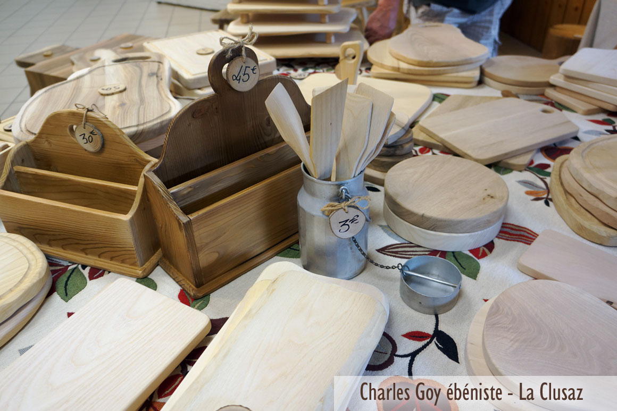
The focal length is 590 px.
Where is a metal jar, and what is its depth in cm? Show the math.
Location: (320, 232)
Edge pixels: (302, 164), (335, 277)
Apparent size = √((335 - 302)² + (277 - 164)²) = 118 px
Actual size ≈ 17.3 cm
Depth = focal length · actual size / apparent size = 590 · 17.3 / 118 = 86.5 cm
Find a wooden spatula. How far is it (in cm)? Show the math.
Location: (326, 128)
Edge pixels: (319, 177), (334, 85)
Apparent size = √((334 - 319)² + (177 - 85)²) = 93 px
Actual size ≈ 12.7 cm
Depth = focal length · actual size / apparent size = 590 · 12.7 / 93 = 80.6 cm
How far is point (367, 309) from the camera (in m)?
0.75
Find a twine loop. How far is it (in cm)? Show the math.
Location: (345, 204)
Edge pixels: (321, 210), (369, 199)
Apparent size = √((369 - 321)² + (210 - 199)²) = 49 px
Actual size ≈ 6.8 cm
Depth = focal length · actual size / apparent size = 590 · 6.8 / 49 = 81.9 cm
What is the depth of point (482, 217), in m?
0.93
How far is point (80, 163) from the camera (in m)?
0.98
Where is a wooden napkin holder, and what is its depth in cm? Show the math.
Location: (225, 183)
Edge pixels: (201, 295), (253, 51)
Apparent size = √((253 - 201)² + (295 - 51)²) = 249 px
Actual size ≈ 38.7 cm
Depth = focal length · actual size / apparent size = 590 · 38.7 / 249 = 91.7 cm
